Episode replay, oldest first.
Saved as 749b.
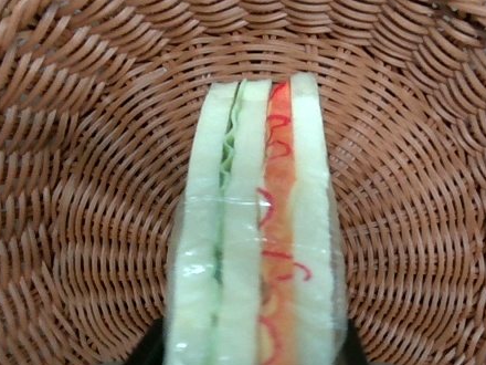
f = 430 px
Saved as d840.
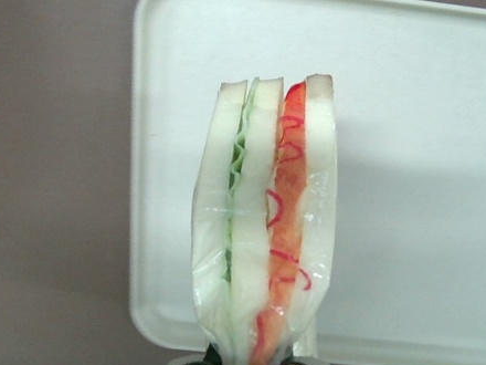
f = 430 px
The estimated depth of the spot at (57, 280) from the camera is 34.1 cm.
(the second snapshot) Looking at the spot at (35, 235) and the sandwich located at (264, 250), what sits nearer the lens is the sandwich located at (264, 250).
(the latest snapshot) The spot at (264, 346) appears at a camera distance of 12.0 cm.
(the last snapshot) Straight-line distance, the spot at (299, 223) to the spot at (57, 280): 27.2 cm.
